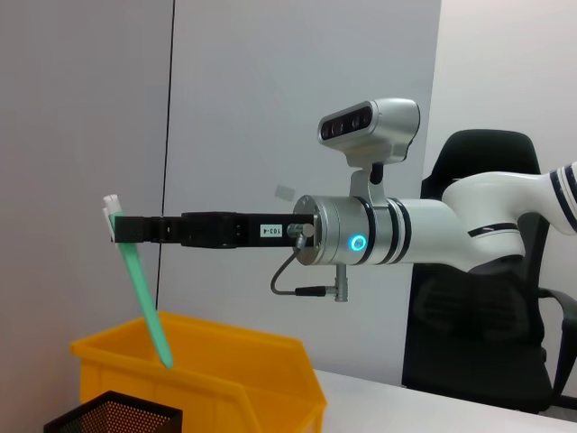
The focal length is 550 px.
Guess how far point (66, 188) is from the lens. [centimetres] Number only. 59.7
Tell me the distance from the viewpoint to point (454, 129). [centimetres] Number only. 234.0
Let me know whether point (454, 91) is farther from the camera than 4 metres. no
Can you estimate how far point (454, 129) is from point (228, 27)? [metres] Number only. 1.718
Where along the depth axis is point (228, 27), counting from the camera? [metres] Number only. 0.828
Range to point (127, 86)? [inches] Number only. 28.2
